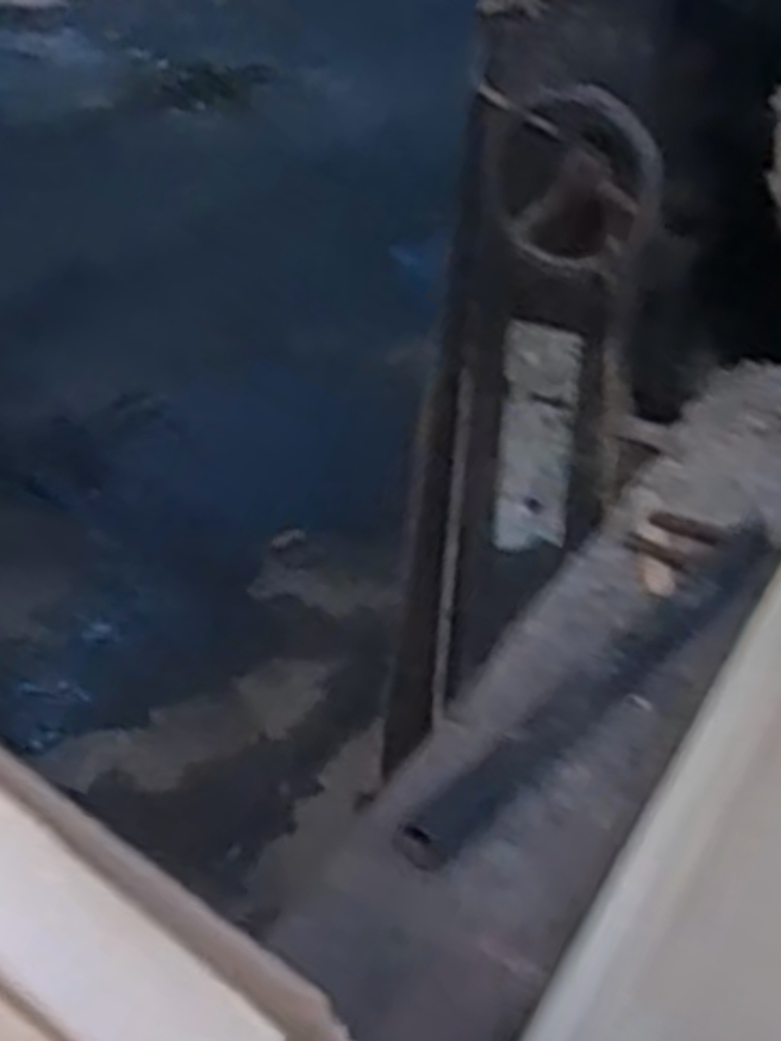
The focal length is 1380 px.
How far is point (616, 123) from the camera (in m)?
1.206
